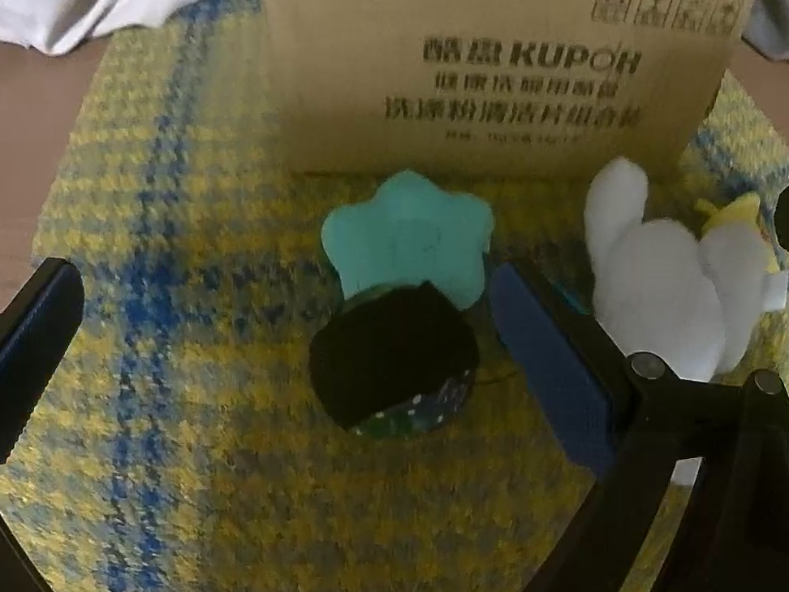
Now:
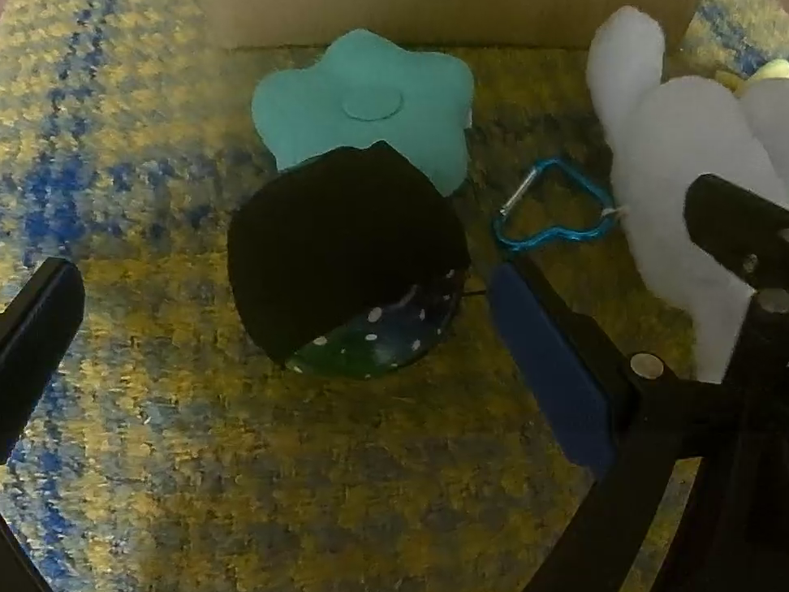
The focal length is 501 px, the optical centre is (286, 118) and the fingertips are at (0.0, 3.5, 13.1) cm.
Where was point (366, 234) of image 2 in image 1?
[415, 347]
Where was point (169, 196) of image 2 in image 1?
[251, 296]
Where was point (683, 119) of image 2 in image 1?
[652, 256]
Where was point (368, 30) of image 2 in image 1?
[415, 171]
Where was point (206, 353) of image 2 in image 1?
[281, 418]
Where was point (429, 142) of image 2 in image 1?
[457, 268]
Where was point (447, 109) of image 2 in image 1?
[472, 242]
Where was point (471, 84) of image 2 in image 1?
[491, 220]
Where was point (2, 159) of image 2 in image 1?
[97, 249]
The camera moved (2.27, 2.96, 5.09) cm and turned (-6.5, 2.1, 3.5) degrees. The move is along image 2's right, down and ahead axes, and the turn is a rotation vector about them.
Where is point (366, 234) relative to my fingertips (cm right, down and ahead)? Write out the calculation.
In image 1: (415, 347)
Lens distortion: too large to triangulate
Depth by eye ≈ 10.4 cm
Right of the camera = (x - centre x) * depth / focal length = (366 - 286) * 10.4 / 501 = 1.7 cm
Down from the camera = (y - centre y) * depth / focal length = (234 - 118) * 10.4 / 501 = 2.4 cm
From the fingertips = (right, down, depth) - fingertips = (1.7, 2.4, 10.4) - (0.0, 3.5, 13.1) = (1.7, -1.1, -2.7) cm
Between the fingers? maybe
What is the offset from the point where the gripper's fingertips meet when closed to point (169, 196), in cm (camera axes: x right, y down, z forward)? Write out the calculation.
In image 1: (251, 296)
Lens distortion: small
Without the rotation = (251, 296) rotated by (6.5, -2.1, -3.5) degrees = (243, 237)
Disparity in x = 243 - 169 = 74 px
Pixels from centre = 243 - 286 = -43 px
Depth = (focal length * move right - pixels from centre * move ahead) / disparity = (501 * 2.27 - (-43) * 5.09) / 74 = (1137.27 - (-218.87)) / 74 = 1356.14 / 74 = 18.3 cm
Right of the camera = (x - centre x) * depth / focal length = (169 - 286) * 18.3 / 501 = -4.3 cm
Down from the camera = (y - centre y) * depth / focal length = (196 - 118) * 18.3 / 501 = 2.8 cm
From the fingertips = (right, down, depth) - fingertips = (-4.3, 2.8, 18.3) - (0.0, 3.5, 13.1) = (-4.3, -0.7, 5.2) cm
Between the fingers? no
